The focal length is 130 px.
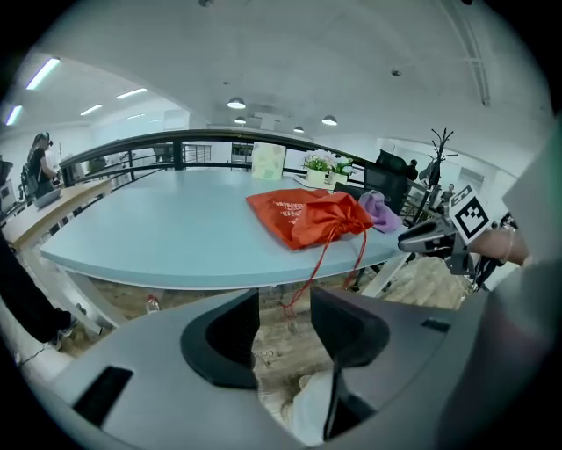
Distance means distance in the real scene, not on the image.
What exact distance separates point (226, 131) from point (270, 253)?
893mm

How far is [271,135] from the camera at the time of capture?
816 mm

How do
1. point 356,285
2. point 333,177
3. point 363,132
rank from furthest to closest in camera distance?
point 363,132 > point 356,285 > point 333,177

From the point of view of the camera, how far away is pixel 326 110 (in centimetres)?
385.9

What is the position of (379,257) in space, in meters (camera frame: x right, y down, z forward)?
(0.213, 0.075, 0.246)

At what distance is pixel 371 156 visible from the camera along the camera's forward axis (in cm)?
365.6

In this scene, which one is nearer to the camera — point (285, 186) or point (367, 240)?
point (367, 240)

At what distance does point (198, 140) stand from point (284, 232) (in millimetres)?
927

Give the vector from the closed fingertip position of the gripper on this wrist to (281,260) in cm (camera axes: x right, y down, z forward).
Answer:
(-0.9, 0.3, 8.1)

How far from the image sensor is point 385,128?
9.307 ft

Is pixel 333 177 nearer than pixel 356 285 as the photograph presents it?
Yes

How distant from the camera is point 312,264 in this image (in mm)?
194

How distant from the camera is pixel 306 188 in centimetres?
65.3

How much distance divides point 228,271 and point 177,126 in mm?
5783

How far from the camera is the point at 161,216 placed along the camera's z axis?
23.3 cm

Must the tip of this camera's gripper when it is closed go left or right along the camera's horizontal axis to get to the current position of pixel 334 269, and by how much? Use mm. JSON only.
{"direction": "right", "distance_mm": 79}

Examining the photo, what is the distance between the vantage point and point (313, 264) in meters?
0.193

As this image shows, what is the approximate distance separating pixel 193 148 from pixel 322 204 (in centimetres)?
548.8

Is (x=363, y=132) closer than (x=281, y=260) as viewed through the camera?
No

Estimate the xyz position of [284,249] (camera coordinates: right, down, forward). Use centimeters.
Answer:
(0.4, 4.4, 21.5)

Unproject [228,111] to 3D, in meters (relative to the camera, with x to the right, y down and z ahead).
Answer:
(-2.140, -4.493, 4.201)

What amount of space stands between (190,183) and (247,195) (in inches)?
10.73

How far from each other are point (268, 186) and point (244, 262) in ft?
1.429

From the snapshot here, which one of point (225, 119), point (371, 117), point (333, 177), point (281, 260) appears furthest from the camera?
point (225, 119)

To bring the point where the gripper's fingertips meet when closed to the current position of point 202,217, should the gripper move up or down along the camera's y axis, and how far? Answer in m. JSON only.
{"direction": "up", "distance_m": 0.064}

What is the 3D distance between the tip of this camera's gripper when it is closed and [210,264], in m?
0.114

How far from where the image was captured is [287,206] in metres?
0.325
